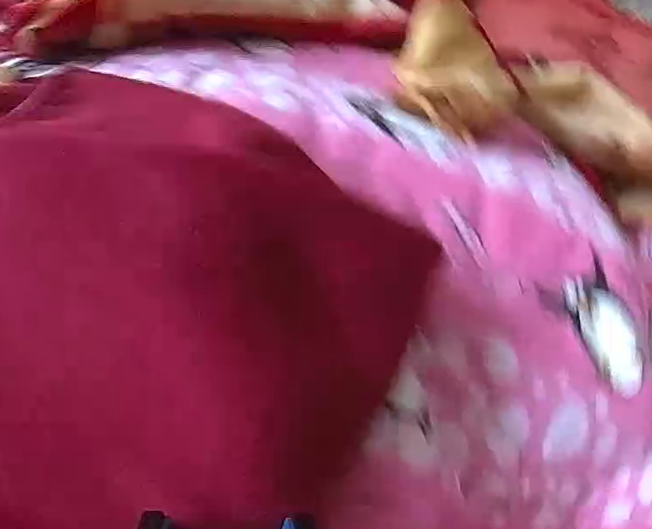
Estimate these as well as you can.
### Could you tell me how far apart the spot at pixel 465,26 and the spot at pixel 14,407 really are? No need to be exact.
31 centimeters

### What's the length of the vector from the spot at pixel 609,318 to the spot at pixel 204,505? No need to be exact.
17 centimeters

### distance from camera to the spot at pixel 204,505? No need to be exact.
11 centimeters

